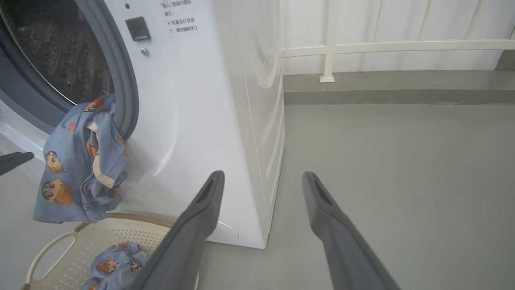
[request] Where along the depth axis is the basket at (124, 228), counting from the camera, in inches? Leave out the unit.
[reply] 17.8
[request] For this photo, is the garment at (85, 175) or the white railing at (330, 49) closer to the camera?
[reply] garment
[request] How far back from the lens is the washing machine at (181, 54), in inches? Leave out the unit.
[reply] 7.5
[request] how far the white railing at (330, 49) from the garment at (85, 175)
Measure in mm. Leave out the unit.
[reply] 1000
